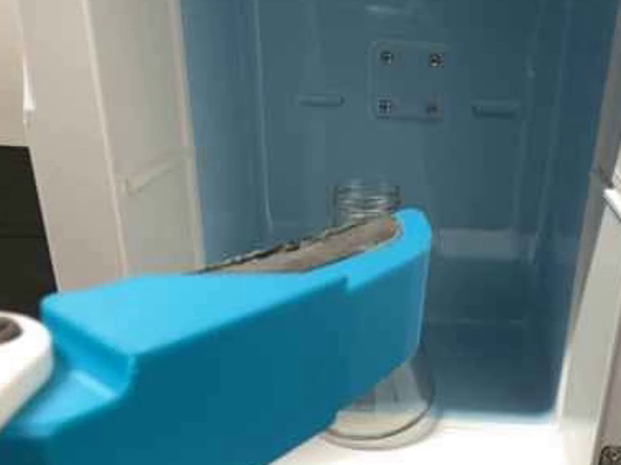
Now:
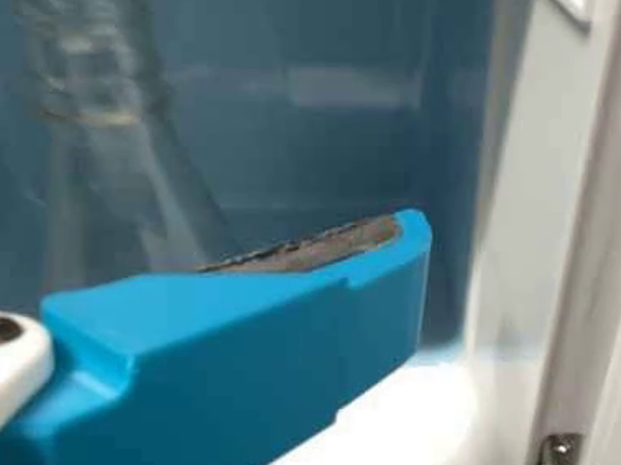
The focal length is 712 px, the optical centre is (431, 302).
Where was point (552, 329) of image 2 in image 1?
[608, 382]
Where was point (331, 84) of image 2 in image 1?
[477, 242]
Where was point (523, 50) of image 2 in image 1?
[598, 233]
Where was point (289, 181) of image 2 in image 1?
[443, 303]
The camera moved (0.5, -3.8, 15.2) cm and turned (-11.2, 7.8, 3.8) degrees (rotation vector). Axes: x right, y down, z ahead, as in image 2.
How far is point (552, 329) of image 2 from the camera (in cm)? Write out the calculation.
Same point in image 1: (608, 382)
Lens distortion: small
Corrected for the turn = (608, 382) rotated by (11.2, -7.8, -3.8) degrees = (508, 234)
Parallax in y = 234 − 329 = -95 px
Pixels from centre = 234 − 302 = -68 px
Depth = (focal length × move down − pixels from centre × move ahead) / parallax = (712 × (-3.8) − (-68) × 15.2) / (-95) = (-2705.6 − (-1033.6)) / (-95) = -1672 / (-95) = 17.6 cm
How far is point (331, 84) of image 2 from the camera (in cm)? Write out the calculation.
Same point in image 1: (477, 242)
Lens distortion: small
Corrected for the turn = (477, 242) rotated by (11.2, -7.8, -3.8) degrees = (371, 98)
Parallax in x = 371 − 331 = 40 px
Pixels from centre = 371 − 431 = -60 px
Depth = (focal length × move right − pixels from centre × move ahead) / parallax = (712 × 0.5 − (-60) × 15.2) / 40 = (356 − (-912)) / 40 = 1268 / 40 = 31.7 cm
